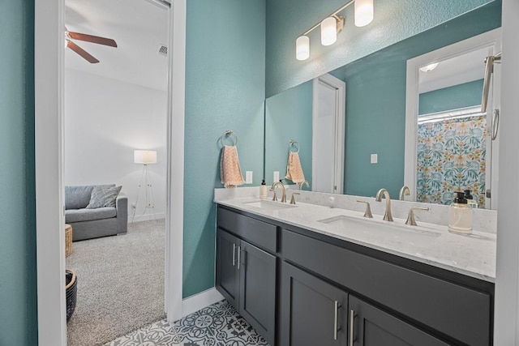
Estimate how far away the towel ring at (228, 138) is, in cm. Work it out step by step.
Opposite edges: (219, 139), (237, 139)
Physical size ≈ 16.2 cm
Apparent size = 237 − 219 = 18 px
Focal length ≈ 230 px
Distance = focal length × physical size / apparent size = 230 × 16.2 / 18 = 207.0 cm
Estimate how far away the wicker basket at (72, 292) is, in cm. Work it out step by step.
Opposite edges: (68, 269), (68, 322)
Physical size ≈ 37.0 cm
Apparent size = 322 − 269 = 53 px
Distance = focal length × physical size / apparent size = 230 × 37.0 / 53 = 160.6 cm
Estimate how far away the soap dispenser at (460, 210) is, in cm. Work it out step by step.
Opposite edges: (461, 191), (459, 234)
Physical size ≈ 18.8 cm
Apparent size = √((461 − 459)² + (234 − 191)²) = 43 px
Distance = focal length × physical size / apparent size = 230 × 18.8 / 43 = 100.6 cm
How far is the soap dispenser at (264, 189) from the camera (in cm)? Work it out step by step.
Opposite edges: (264, 179), (263, 199)
Physical size ≈ 18.9 cm
Apparent size = √((264 − 263)² + (199 − 179)²) = 20 px
Distance = focal length × physical size / apparent size = 230 × 18.9 / 20 = 217.3 cm
